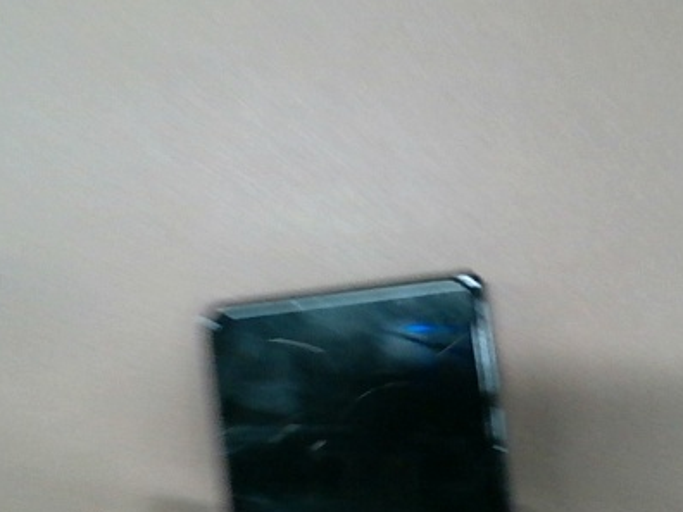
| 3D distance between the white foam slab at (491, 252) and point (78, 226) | not in view |
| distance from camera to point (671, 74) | 0.163 m |
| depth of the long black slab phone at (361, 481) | 0.165 m |
